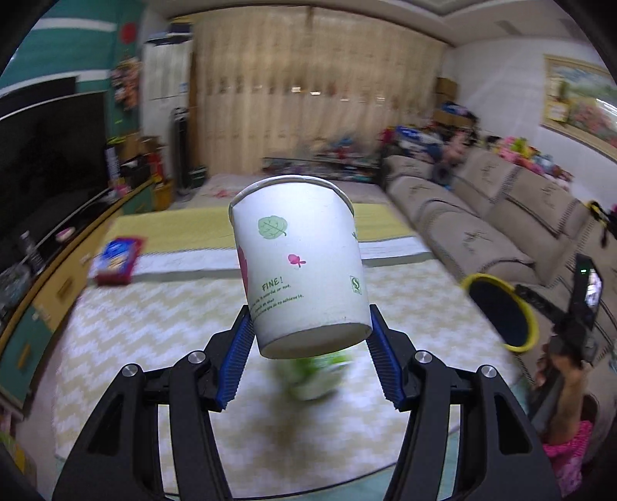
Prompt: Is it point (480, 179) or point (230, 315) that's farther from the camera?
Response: point (480, 179)

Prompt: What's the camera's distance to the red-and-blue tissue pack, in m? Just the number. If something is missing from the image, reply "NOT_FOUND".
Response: 0.275

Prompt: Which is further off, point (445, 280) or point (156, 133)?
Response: point (156, 133)

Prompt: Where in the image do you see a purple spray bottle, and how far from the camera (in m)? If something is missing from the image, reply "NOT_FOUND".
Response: NOT_FOUND

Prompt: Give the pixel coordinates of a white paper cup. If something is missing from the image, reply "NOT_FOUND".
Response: (301, 262)

